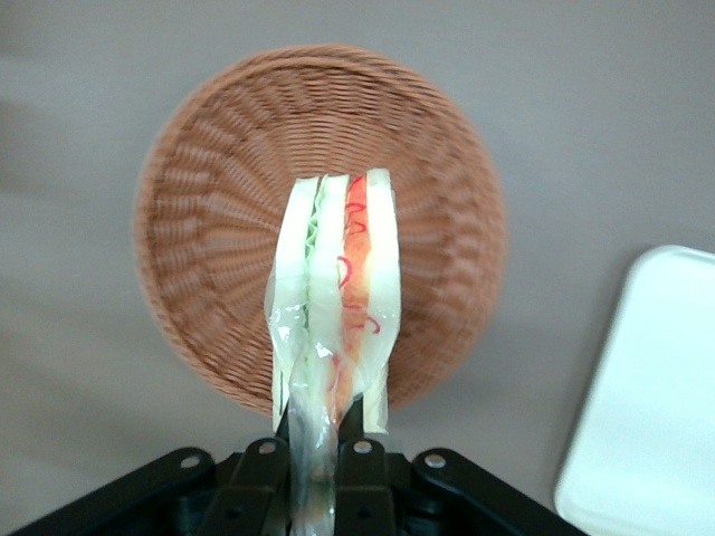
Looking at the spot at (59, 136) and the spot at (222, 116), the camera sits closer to the spot at (222, 116).
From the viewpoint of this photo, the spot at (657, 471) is 381 millimetres away.
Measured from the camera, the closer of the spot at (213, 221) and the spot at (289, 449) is the spot at (289, 449).
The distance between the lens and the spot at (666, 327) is 366 millimetres.
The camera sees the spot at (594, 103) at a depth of 353 millimetres.
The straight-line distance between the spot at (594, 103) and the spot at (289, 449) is 368 millimetres.
